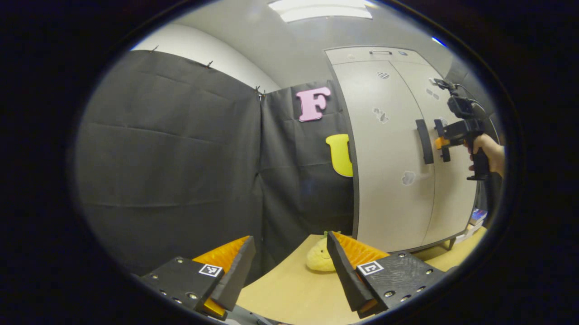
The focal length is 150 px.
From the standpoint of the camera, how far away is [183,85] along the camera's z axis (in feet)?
1.900

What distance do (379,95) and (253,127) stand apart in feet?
3.121

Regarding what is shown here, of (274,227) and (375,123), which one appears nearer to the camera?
(375,123)

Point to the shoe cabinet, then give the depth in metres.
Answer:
(389,158), 0.354 metres

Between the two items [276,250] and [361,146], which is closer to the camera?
[361,146]

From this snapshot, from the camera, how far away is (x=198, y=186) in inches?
25.97

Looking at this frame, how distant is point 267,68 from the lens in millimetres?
2033

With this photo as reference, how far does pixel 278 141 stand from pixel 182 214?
86.7 centimetres

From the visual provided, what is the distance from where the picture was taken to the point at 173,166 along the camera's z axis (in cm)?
55.4

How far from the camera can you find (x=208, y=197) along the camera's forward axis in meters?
0.700

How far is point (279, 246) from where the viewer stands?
1026 mm

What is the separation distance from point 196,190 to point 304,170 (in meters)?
0.714

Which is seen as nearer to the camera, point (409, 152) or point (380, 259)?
point (380, 259)

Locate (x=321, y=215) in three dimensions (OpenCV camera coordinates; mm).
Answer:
(236, 417, 958)

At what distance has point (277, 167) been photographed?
3.499ft

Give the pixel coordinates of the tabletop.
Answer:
(289, 293)

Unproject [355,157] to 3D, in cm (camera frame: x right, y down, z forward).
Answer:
(20.1, -2.4, 40.6)

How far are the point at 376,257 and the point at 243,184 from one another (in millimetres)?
936

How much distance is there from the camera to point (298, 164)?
1.038m

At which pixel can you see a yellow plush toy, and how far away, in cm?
(319, 259), 45.0 cm
